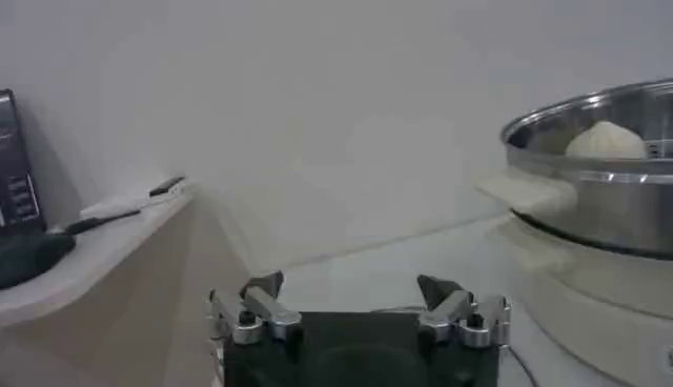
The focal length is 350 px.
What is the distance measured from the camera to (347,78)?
0.595m

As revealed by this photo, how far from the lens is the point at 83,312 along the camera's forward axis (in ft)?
2.484

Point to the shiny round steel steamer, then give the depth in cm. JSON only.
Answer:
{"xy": [598, 199], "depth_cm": 26.1}

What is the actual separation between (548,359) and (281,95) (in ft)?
1.738

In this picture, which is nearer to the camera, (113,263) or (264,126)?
(113,263)

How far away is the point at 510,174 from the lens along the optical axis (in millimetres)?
333

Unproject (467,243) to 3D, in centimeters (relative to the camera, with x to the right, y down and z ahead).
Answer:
(23.3, 8.6, 60.5)

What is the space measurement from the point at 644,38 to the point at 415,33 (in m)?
0.368

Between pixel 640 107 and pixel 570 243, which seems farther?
pixel 640 107

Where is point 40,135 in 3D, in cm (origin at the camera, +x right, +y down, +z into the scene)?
(-54.2, -10.9, 63.6)

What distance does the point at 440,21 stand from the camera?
22.20 inches

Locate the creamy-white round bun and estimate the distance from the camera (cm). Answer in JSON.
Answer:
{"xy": [604, 139], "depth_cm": 37.8}

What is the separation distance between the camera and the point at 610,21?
0.555m

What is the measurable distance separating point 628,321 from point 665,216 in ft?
0.351

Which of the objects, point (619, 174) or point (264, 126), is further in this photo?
point (264, 126)

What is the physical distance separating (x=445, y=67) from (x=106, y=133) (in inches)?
24.31

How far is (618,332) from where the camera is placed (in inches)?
11.63

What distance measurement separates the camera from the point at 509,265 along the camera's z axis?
516 mm

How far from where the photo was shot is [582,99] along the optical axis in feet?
1.418
